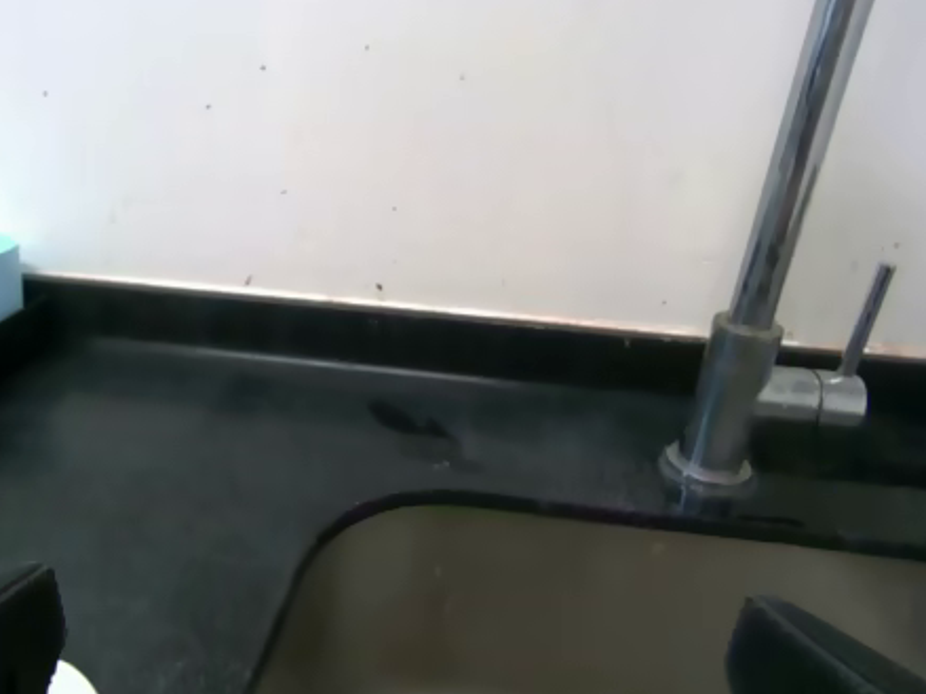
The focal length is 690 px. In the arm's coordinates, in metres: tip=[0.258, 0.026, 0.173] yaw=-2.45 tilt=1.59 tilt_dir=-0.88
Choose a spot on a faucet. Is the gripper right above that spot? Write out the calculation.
Faucet: at (747, 391)
Spot straight below the gripper: below the image
Gap right in the image ≈ 0.194 m
Gap up in the image ≈ 0.270 m
Image right, in the arm's axes = (cos(yaw), sin(yaw)) = (cos(-2.45), sin(-2.45)) = (-0.770, -0.638)
Image up, in the arm's axes = (-sin(yaw), cos(yaw)) = (0.638, -0.770)
Move = gap right × image right + gap up × image up = 0.194 × (-0.770, -0.638) + 0.270 × (0.638, -0.770) = (0.023, -0.332) m
Target = tip + move = (0.258, 0.026) + (0.023, -0.332) = (0.281, -0.306) m
Distance to move = √(0.023² + (-0.332)²) = 0.333 m
Lined up (within 0.02 m)? 0.333 ≥ 0.02, so no
